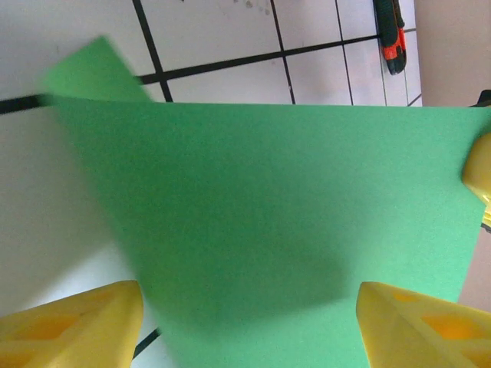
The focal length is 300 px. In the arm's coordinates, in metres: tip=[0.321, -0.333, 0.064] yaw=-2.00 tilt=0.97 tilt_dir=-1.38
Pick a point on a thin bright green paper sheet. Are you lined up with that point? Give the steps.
Thin bright green paper sheet: pixel (253, 214)
Spot straight below the gripper: (243, 294)
Gap right in the picture ≈ -0.003 m
Gap up in the picture ≈ 0.026 m
Picture right, in the arm's axes = (cos(yaw), sin(yaw)) = (cos(-2.00), sin(-2.00)) = (-0.416, -0.909)
Picture up, in the arm's axes = (-sin(yaw), cos(yaw)) = (0.909, -0.416)
Move = gap right * picture right + gap up * picture up = -0.003 * (-0.416, -0.909) + 0.026 * (0.909, -0.416) = (0.025, -0.008) m
New position = tip + move = (0.321, -0.333) + (0.025, -0.008) = (0.346, -0.341) m
Length of the move = sqrt(0.025^2 + (-0.008)^2) = 0.026 m
Lined up (within 0.02 m)? 0.026 >= 0.02, so no
